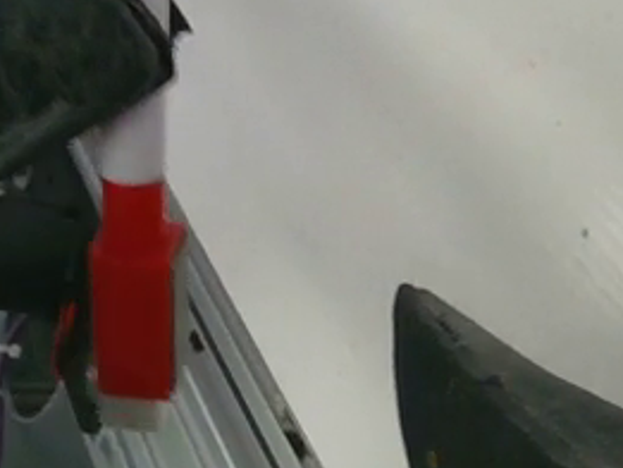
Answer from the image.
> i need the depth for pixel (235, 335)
approximately 0.404 m
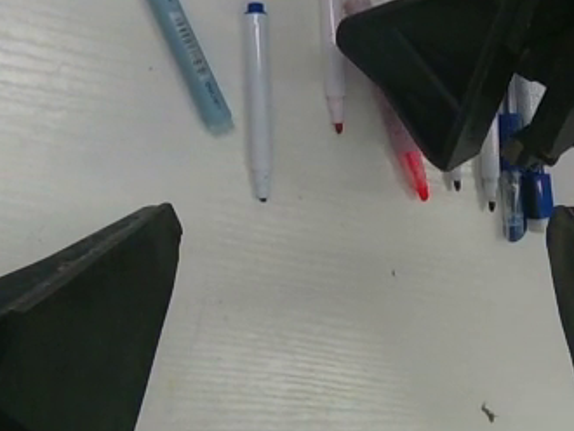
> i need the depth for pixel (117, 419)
approximately 0.129 m
